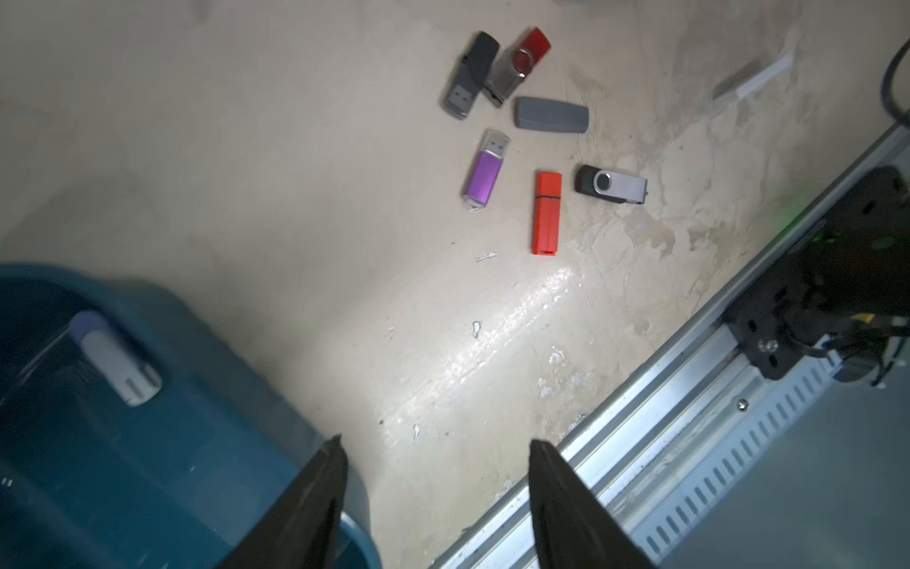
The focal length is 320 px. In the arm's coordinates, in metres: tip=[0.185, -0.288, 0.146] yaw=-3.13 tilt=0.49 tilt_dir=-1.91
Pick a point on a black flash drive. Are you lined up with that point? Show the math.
Black flash drive: at (475, 64)
Spot straight below the gripper: (408, 353)
Error right in the image ≈ 0.044 m
Error up in the image ≈ 0.183 m
Image right, in the arm's axes = (cos(yaw), sin(yaw)) = (cos(-3.13), sin(-3.13)) = (-1.000, -0.012)
Image up, in the arm's axes = (-sin(yaw), cos(yaw)) = (0.012, -1.000)
Move = error right × image right + error up × image up = 0.044 × (-1.000, -0.012) + 0.183 × (0.012, -1.000) = (-0.042, -0.184) m
Target = tip + move = (0.185, -0.288) + (-0.042, -0.184) = (0.143, -0.472) m
Length of the move = √((-0.042)² + (-0.184)²) = 0.189 m
Lined up (within 0.02 m)? 0.189 ≥ 0.02, so no
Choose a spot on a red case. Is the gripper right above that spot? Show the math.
Red case: at (548, 198)
Spot straight below the gripper: (408, 353)
Error right in the image ≈ 0.098 m
Error up in the image ≈ 0.102 m
Image right, in the arm's axes = (cos(yaw), sin(yaw)) = (cos(-3.13), sin(-3.13)) = (-1.000, -0.012)
Image up, in the arm's axes = (-sin(yaw), cos(yaw)) = (0.012, -1.000)
Move = error right × image right + error up × image up = 0.098 × (-1.000, -0.012) + 0.102 × (0.012, -1.000) = (-0.097, -0.103) m
Target = tip + move = (0.185, -0.288) + (-0.097, -0.103) = (0.088, -0.391) m
Length of the move = √((-0.097)² + (-0.103)²) = 0.141 m
Lined up (within 0.02 m)? 0.141 ≥ 0.02, so no
